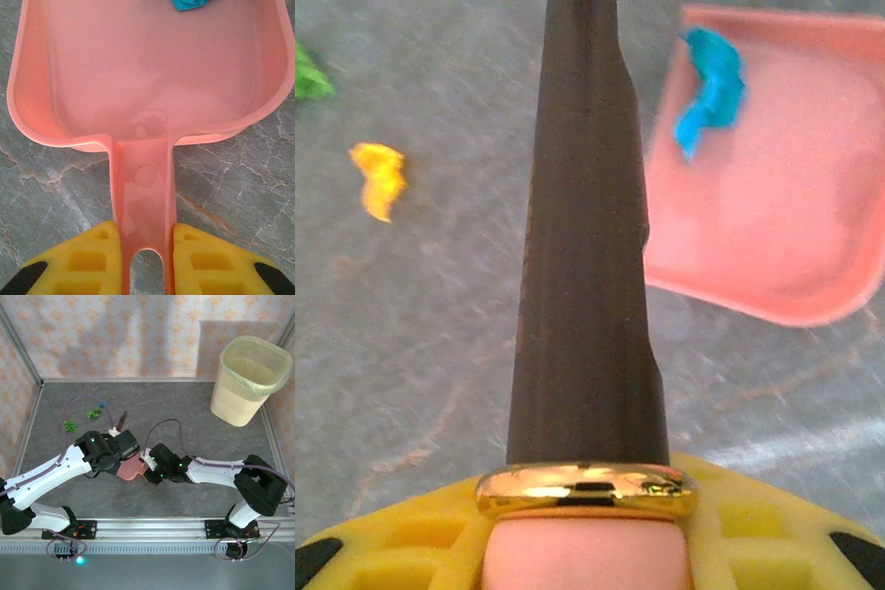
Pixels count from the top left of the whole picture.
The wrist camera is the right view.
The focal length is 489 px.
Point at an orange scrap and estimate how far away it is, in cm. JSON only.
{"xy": [378, 177], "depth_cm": 31.8}
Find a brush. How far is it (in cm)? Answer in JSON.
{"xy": [584, 248], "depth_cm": 7.3}
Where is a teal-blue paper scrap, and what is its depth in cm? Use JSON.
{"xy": [708, 87], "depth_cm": 24.5}
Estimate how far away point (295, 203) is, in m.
0.366
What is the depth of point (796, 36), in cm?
24.3
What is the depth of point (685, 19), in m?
0.261
